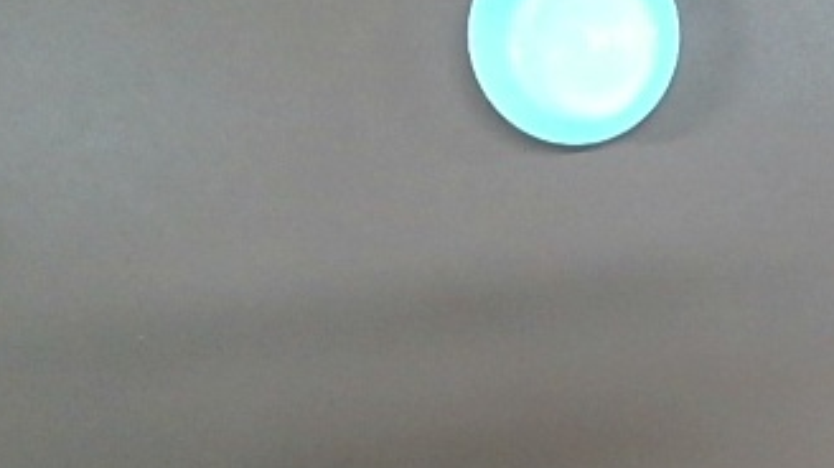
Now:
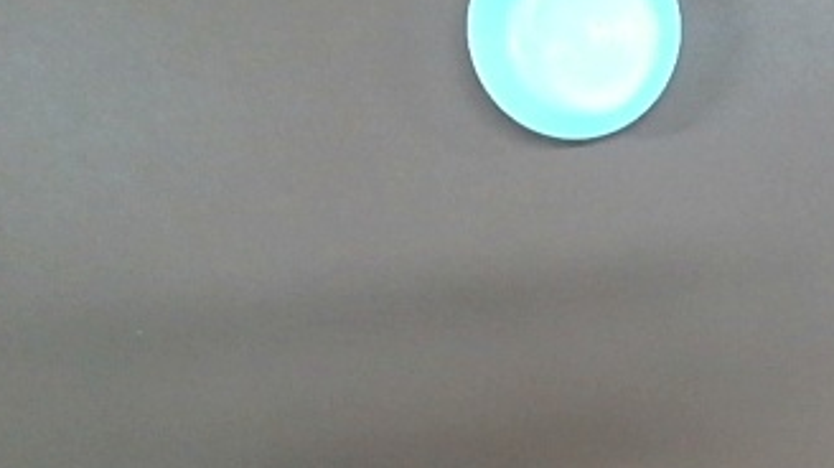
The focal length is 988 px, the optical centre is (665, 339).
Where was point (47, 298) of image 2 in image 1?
[49, 303]
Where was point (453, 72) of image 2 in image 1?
[455, 78]
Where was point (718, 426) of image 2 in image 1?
[716, 429]
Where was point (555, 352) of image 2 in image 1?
[555, 356]
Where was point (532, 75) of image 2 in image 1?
[532, 81]
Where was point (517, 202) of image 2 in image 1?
[517, 207]
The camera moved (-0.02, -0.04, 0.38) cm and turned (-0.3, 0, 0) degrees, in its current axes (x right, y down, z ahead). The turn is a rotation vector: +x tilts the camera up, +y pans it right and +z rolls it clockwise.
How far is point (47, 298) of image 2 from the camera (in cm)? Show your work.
In image 1: (49, 303)
Lens distortion: small
Corrected for the turn = (49, 303) rotated by (0.3, 0, 0) degrees = (49, 298)
Shift in x = 49 - 47 = 2 px, too small to triangulate
Estimated depth ≈ 64.0 cm
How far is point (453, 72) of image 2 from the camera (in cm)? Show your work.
In image 1: (455, 78)
Lens distortion: small
Corrected for the turn = (455, 78) rotated by (0.3, 0, 0) degrees = (455, 72)
Shift in x = 455 - 453 = 2 px, too small to triangulate
Estimated depth ≈ 59.7 cm
